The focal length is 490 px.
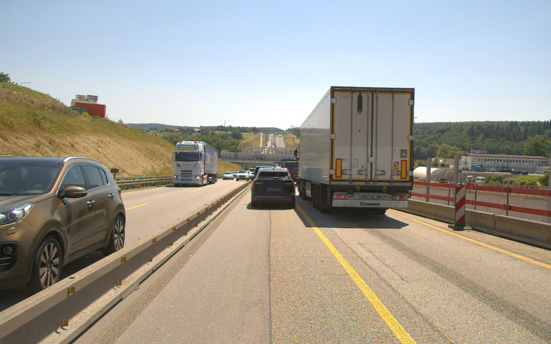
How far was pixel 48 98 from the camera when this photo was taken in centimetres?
7673

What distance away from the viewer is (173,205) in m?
20.2

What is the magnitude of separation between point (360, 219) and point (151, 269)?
30.8ft

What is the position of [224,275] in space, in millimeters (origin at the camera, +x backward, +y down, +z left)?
(-7108, 1436, 750)

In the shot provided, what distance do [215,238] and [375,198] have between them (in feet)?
19.3

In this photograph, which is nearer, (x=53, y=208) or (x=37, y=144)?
(x=53, y=208)

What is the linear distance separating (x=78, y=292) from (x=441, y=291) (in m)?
4.37

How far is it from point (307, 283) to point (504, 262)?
3937 millimetres

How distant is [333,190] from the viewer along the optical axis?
14791mm

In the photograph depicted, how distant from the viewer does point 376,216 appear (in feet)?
54.1

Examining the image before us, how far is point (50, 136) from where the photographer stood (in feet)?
137

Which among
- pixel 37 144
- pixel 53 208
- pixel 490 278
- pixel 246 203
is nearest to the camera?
pixel 53 208

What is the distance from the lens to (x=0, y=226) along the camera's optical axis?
5893 mm

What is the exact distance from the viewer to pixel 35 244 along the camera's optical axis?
235 inches

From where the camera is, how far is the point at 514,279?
6.95 m

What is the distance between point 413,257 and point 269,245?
112 inches

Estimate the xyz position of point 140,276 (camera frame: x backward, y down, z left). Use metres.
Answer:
(-6.27, 1.28, 1.74)

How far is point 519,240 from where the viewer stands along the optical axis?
10961 millimetres

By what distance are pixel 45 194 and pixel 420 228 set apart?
9659mm

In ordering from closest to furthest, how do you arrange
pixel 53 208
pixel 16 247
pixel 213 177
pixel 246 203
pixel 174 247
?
pixel 16 247 → pixel 53 208 → pixel 174 247 → pixel 246 203 → pixel 213 177

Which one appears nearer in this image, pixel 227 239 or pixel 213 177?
pixel 227 239

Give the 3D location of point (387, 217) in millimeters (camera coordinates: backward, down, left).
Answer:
(-15972, 1444, -3684)

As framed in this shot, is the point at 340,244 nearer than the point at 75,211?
No
